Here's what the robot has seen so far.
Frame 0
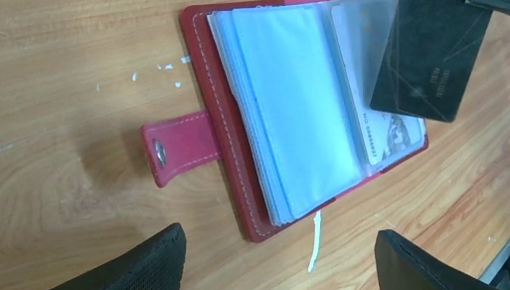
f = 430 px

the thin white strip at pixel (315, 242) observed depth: 21.5 cm.
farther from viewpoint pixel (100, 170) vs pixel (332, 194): Pixel (332, 194).
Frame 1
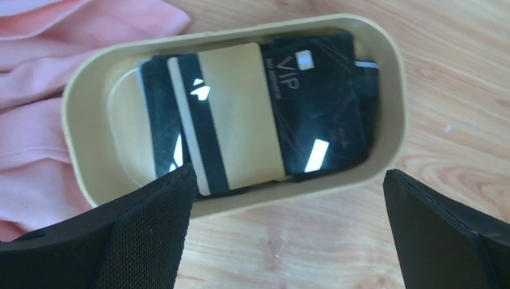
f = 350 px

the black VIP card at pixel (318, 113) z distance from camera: 22.0 cm.
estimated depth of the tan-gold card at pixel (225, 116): 21.6 cm.
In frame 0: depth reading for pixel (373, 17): 24.4 cm.
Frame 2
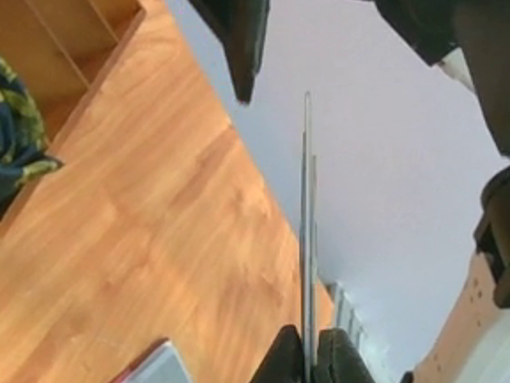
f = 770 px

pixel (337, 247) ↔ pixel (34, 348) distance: 61.9 cm.
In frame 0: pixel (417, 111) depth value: 22.8 cm.
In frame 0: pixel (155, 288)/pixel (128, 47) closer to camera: Pixel (155, 288).
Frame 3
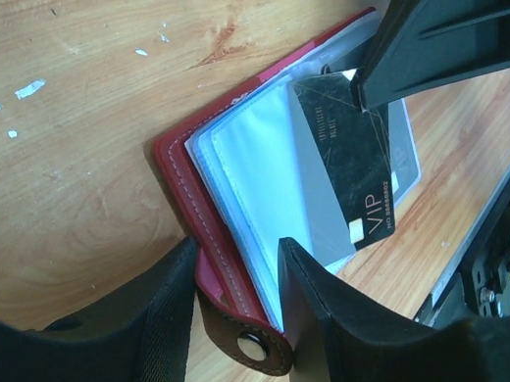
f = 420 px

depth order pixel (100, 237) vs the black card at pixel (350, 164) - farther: The black card at pixel (350, 164).
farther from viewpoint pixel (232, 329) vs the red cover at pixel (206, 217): The red cover at pixel (206, 217).
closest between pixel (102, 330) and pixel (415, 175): Pixel (102, 330).
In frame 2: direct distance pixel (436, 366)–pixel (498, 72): 48.7 cm.
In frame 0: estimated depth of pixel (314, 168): 20.5 cm.
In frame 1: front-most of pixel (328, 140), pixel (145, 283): Pixel (145, 283).
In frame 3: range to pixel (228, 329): 12.6 cm.
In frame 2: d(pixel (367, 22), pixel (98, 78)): 44.5 cm.
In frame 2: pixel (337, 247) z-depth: 99.8 cm.
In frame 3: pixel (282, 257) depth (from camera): 13.1 cm.
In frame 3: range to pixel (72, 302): 12.2 cm.
